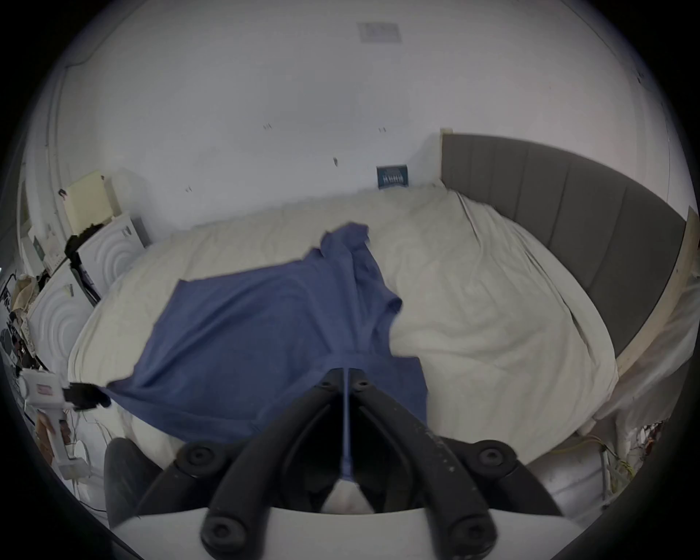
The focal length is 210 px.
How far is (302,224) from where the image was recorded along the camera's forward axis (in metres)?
0.730

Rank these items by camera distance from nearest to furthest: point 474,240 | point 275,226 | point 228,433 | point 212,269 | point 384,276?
point 228,433 → point 384,276 → point 474,240 → point 212,269 → point 275,226

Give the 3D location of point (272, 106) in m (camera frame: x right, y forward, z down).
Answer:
(-0.410, 0.785, -0.917)

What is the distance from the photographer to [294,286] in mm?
427

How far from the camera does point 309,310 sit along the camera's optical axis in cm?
37.5

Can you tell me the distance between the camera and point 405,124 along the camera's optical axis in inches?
35.01

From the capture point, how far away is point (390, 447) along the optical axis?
52mm

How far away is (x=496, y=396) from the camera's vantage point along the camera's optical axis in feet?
0.688

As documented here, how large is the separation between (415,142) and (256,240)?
3.194 ft

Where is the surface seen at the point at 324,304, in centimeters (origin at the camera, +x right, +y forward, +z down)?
(-4.7, 37.7, 4.5)

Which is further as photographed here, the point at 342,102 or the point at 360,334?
the point at 342,102

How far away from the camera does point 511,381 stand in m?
0.218

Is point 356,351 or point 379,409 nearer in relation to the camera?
point 379,409

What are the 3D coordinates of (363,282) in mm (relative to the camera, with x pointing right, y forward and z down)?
(27, 419, 3)

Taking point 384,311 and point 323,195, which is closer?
point 384,311

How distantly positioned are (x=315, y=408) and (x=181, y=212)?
161.8cm

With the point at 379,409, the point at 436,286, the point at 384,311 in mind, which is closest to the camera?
the point at 379,409

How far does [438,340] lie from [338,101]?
3.784ft

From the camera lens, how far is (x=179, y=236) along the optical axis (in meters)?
0.958

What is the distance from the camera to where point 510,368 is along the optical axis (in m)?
0.232

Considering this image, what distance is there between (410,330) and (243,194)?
1209 millimetres

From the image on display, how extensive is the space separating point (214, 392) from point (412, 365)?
318 millimetres

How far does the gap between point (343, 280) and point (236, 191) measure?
1.074m
